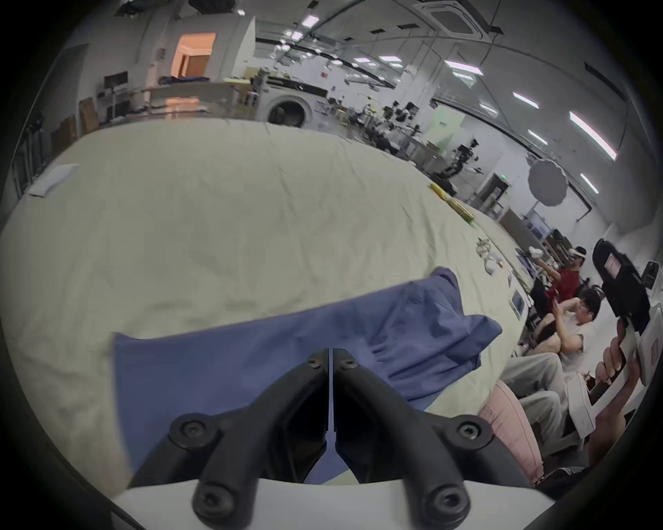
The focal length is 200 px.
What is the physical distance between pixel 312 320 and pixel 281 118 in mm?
1989

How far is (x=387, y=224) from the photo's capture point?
0.400 metres

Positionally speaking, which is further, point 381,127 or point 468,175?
point 381,127

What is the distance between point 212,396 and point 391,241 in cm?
35.4

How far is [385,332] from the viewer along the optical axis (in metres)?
0.183

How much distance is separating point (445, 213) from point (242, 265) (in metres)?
0.730

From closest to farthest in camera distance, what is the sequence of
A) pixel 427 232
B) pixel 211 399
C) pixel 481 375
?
pixel 211 399
pixel 481 375
pixel 427 232

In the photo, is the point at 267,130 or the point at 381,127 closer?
the point at 267,130

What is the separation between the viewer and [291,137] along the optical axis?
23.91 inches

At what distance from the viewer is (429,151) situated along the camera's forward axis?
160.06 inches

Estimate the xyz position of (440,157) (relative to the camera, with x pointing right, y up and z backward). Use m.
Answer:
(2.815, 2.820, -4.102)

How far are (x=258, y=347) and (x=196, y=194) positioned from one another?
0.259 m

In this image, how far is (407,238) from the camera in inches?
15.56

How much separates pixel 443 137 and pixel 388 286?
5.766 m

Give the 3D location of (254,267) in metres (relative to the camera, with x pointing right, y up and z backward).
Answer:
(-0.089, -0.002, -0.213)

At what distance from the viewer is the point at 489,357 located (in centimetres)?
26.4

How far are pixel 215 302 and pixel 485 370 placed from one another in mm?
418

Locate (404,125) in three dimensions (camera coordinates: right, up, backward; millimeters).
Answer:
(1781, 3435, -3782)

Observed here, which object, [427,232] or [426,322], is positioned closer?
[426,322]

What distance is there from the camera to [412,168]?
1060mm

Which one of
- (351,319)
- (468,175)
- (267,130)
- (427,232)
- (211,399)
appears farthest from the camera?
(468,175)

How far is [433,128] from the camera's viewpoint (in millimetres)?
4134

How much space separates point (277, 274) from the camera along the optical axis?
219mm
